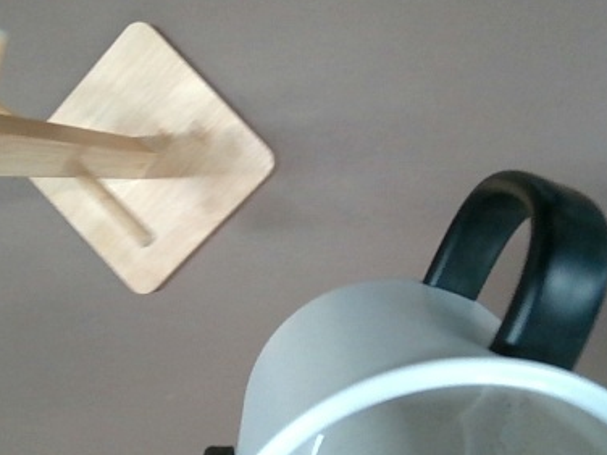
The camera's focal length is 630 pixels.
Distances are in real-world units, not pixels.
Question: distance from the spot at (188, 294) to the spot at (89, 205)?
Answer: Around 0.108 m.

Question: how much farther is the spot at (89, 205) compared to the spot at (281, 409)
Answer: Around 0.385 m.

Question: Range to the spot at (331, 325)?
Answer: Around 0.144 m.

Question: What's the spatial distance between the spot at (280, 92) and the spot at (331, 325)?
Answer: Around 0.366 m.

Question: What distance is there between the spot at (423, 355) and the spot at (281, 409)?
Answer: Around 0.029 m.

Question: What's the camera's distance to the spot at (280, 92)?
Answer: Around 0.487 m.

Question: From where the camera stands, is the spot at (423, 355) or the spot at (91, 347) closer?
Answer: The spot at (423, 355).

